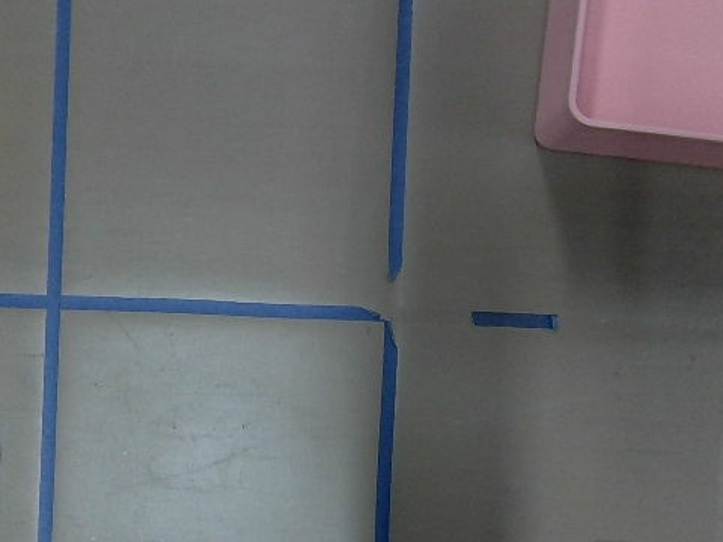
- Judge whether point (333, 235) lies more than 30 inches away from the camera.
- no
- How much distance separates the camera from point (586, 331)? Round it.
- 20 inches
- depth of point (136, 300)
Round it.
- 19 inches
